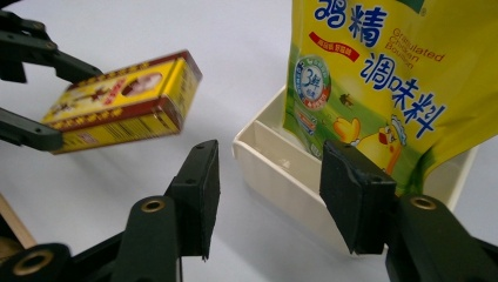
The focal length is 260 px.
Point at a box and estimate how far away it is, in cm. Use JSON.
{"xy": [127, 106], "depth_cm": 16.1}
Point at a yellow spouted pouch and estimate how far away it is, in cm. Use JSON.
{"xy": [392, 73], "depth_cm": 14.0}
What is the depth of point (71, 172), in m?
0.27
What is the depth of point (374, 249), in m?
0.07
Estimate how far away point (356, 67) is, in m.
0.16
